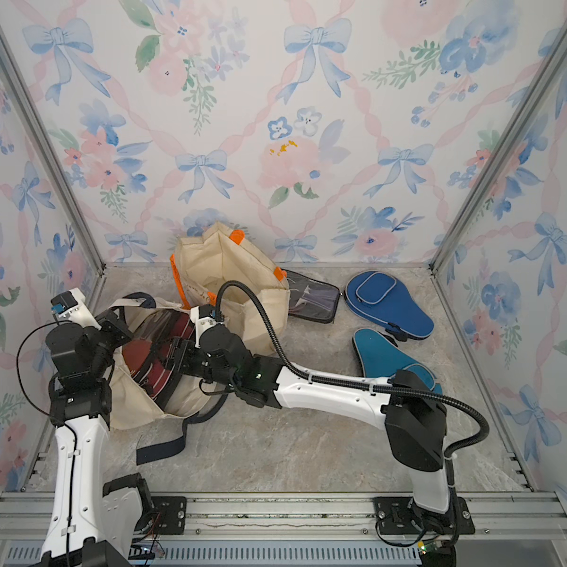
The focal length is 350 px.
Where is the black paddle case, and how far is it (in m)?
(309, 299), 1.106 m
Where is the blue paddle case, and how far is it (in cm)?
(381, 297), 108.3 cm
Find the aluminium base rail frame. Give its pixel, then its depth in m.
(224, 529), 0.752 m
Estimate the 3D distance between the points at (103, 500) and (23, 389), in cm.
24.9
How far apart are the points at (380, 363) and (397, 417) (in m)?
0.51
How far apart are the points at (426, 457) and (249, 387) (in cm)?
27.6
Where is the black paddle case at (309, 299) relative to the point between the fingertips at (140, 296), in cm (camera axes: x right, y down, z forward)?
42.3, 0.5, 35.3
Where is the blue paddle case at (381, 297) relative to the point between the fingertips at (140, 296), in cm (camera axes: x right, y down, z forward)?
64.0, -0.1, 33.0
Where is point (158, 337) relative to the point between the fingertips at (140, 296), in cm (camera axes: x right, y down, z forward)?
1.0, 10.1, 11.7
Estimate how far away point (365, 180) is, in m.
1.02
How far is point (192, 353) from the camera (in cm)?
68.5
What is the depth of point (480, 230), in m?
1.04
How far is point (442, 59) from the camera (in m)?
0.79
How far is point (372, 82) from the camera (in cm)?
82.7
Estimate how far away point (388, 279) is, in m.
1.12
